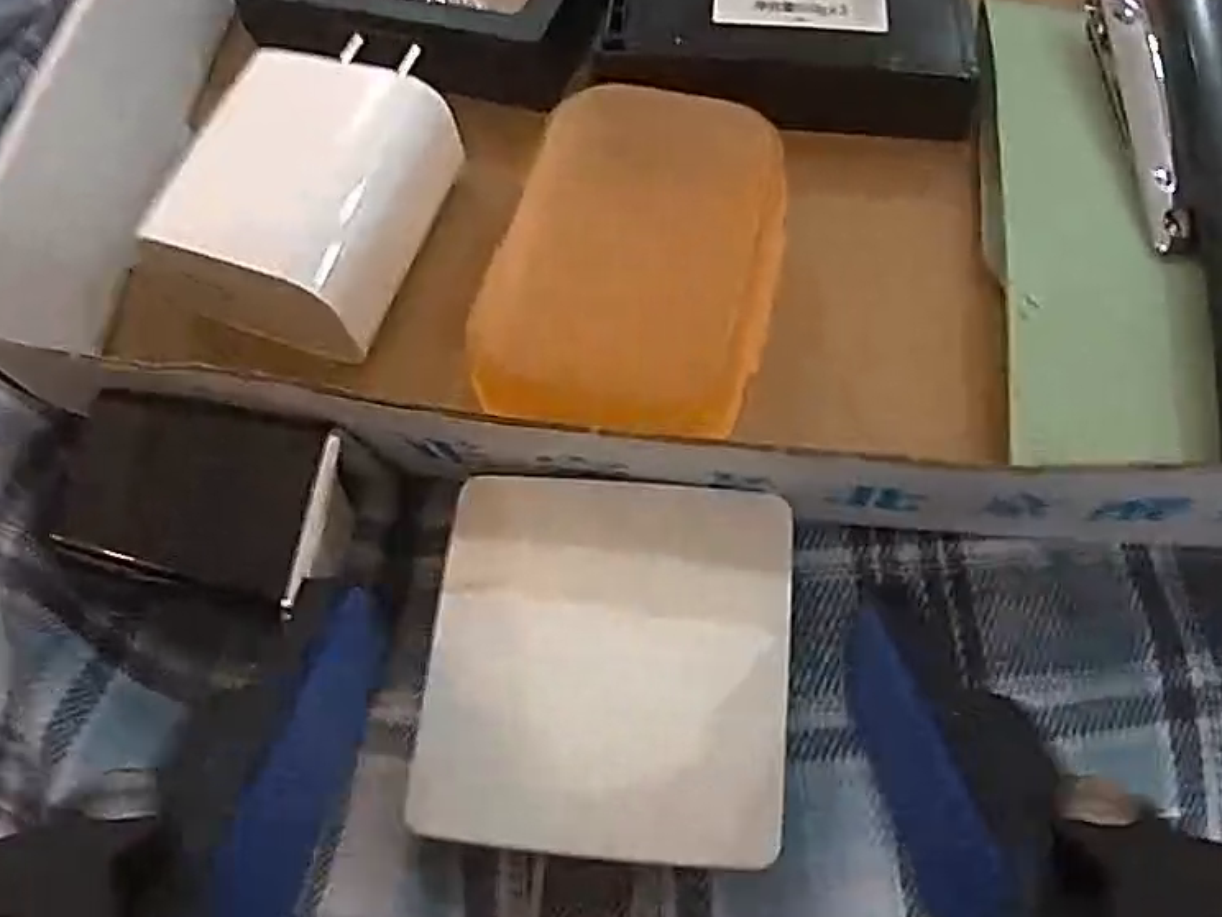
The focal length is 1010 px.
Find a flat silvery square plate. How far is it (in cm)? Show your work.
Pixel: (603, 672)
Opposite edges: (427, 658), (789, 684)
Size in pixels = √((789 - 427)² + (684 - 658)²) = 363 px
Actual size ≈ 4.5 cm
Depth = focal length × actual size / size in pixels = 1010 × 4.5 / 363 = 12.5 cm
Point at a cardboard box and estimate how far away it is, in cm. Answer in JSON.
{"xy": [932, 508], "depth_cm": 12.6}
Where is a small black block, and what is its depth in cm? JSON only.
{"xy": [192, 500], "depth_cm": 12.4}
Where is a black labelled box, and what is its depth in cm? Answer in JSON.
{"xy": [802, 32], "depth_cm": 16.6}
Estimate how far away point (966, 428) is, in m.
0.15
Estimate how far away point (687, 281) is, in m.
0.14
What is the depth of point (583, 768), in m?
0.11
